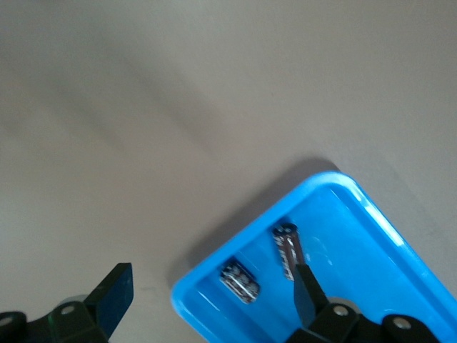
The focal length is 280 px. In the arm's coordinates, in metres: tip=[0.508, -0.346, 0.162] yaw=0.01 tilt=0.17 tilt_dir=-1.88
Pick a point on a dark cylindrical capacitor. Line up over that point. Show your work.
Dark cylindrical capacitor: at (286, 232)
Where the gripper would land: (229, 191)
Error right in the image ≈ 0.065 m
Error up in the image ≈ -0.040 m
Image right, in the arm's axes = (cos(yaw), sin(yaw)) = (cos(0.01), sin(0.01)) = (1.000, 0.010)
Image up, in the arm's axes = (-sin(yaw), cos(yaw)) = (-0.010, 1.000)
Move = error right × image right + error up × image up = 0.065 × (1.000, 0.010) + (-0.040) × (-0.010, 1.000) = (0.065, -0.039) m
Target = tip + move = (0.508, -0.346) + (0.065, -0.039) = (0.573, -0.385) m
Length of the move = √(0.065² + (-0.039)²) = 0.076 m
Lined up before moving (within 0.02 m)? 0.076 ≥ 0.02, so no
